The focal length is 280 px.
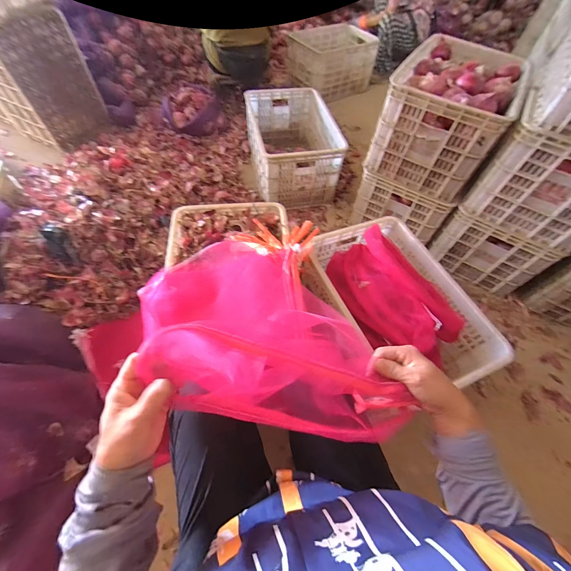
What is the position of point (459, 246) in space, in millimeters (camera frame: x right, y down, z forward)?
(664, -148, 1050)

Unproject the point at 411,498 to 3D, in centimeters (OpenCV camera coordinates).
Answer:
(14.7, 24.7, 32.1)

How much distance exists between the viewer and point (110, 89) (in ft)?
4.921

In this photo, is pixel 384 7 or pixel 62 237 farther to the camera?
pixel 384 7

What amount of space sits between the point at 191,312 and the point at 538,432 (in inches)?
44.07

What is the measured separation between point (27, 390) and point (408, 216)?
1315 millimetres

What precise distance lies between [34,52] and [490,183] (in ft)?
6.320

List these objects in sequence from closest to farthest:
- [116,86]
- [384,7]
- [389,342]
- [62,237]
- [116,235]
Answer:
[389,342] < [62,237] < [116,235] < [116,86] < [384,7]

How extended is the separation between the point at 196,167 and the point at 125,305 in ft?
2.485

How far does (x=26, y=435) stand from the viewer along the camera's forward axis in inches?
25.89

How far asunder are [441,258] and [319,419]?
3.175ft

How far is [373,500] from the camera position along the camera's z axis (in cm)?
31.6

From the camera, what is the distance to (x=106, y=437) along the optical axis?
288mm

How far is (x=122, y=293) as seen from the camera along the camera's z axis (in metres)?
0.857

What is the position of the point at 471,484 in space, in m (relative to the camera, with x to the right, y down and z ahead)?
(0.242, 0.257, 0.357)

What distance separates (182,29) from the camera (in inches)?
79.59

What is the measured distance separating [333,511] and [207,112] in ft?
5.992

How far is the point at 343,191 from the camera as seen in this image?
4.441 feet

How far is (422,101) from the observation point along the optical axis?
80.6cm

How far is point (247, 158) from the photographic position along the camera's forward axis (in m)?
1.502

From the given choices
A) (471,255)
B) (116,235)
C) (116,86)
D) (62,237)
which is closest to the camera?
(62,237)

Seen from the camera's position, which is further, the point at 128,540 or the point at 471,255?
the point at 471,255
